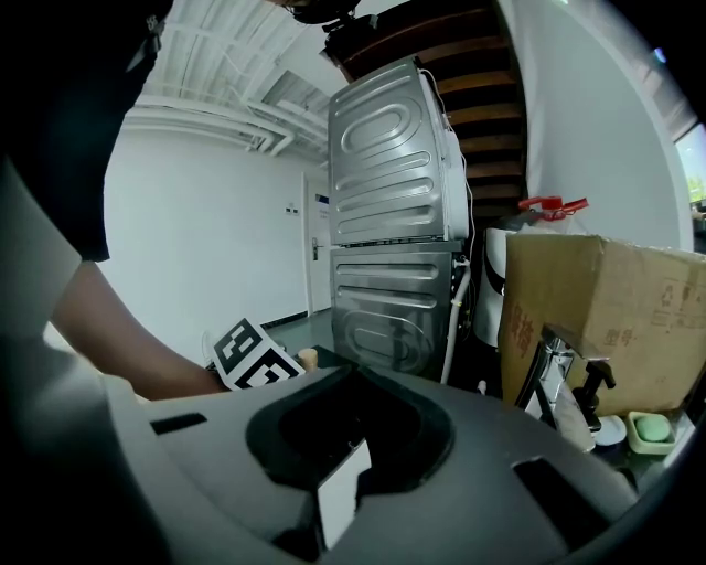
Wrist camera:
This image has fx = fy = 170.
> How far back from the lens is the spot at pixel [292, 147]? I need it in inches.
Roughly 74.2 in
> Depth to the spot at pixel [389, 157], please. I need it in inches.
Roughly 19.4 in
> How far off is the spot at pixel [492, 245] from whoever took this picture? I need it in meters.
Roughly 0.885 m
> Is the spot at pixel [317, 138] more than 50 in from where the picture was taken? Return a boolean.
True
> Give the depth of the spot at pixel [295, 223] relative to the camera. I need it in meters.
Roughly 2.096 m
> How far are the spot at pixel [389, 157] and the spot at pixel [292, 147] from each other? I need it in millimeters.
Roughly 2257 mm
